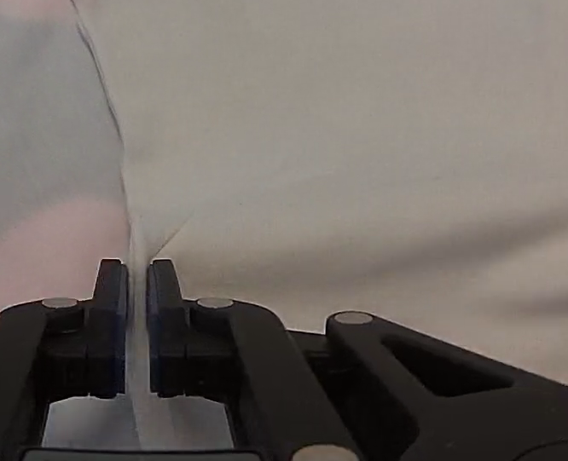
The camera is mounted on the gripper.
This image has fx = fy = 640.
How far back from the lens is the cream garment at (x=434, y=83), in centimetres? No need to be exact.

29

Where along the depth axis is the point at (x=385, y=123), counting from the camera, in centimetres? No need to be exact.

27

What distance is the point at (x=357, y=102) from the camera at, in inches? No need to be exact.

11

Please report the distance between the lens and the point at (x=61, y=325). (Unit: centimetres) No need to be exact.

10

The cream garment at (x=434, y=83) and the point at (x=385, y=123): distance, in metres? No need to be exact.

0.04

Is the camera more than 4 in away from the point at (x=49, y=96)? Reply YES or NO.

YES

